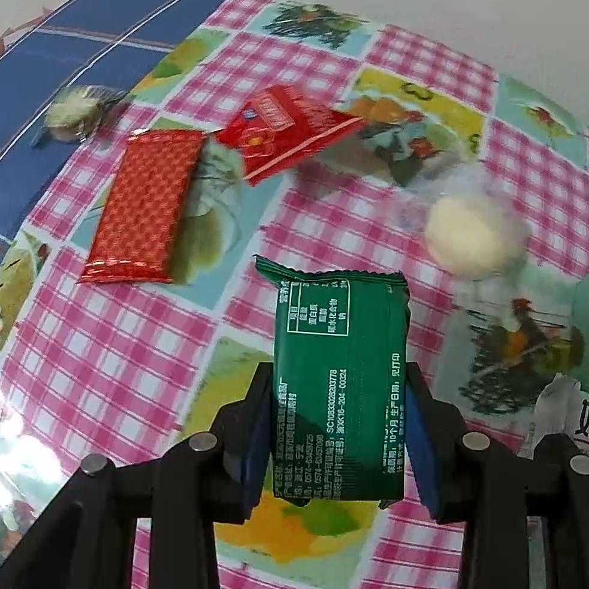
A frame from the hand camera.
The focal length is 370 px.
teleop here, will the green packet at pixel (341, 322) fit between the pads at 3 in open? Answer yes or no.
Yes
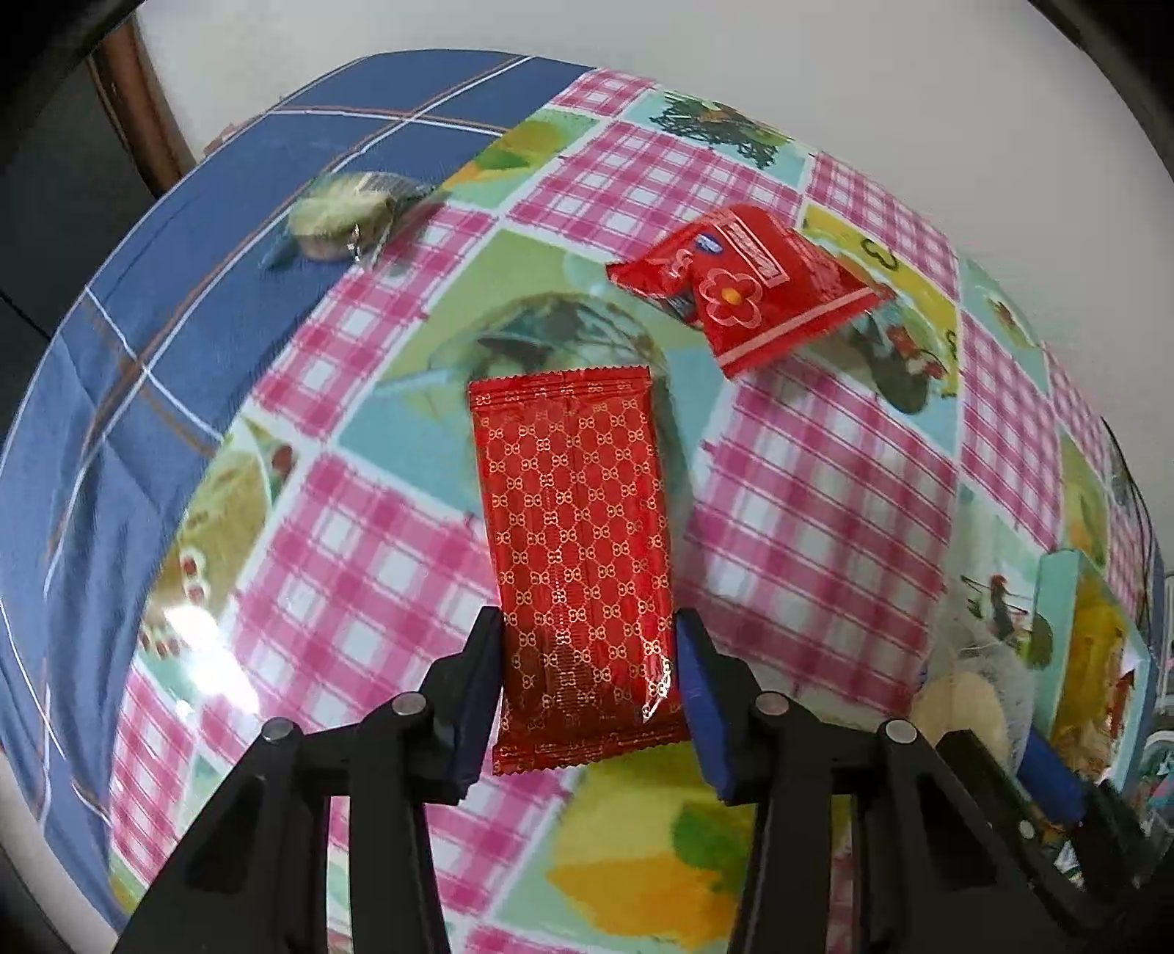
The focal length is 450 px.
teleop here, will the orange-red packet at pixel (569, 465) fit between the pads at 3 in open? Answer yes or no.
Yes
